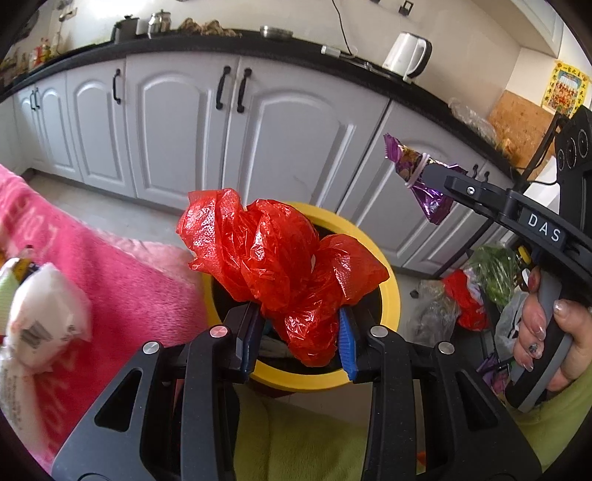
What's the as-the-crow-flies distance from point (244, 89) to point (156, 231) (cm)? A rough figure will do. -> Roughly 69 centimetres.
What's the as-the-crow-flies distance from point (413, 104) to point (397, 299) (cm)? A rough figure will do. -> Roughly 47 centimetres.
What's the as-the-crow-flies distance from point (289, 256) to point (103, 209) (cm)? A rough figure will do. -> Roughly 118 centimetres.
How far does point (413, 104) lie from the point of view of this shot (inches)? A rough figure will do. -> It's roughly 18 inches from the lens.
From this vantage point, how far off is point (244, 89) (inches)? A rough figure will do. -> I'd estimate 19 inches.
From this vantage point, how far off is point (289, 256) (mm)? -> About 89 millimetres from the camera.
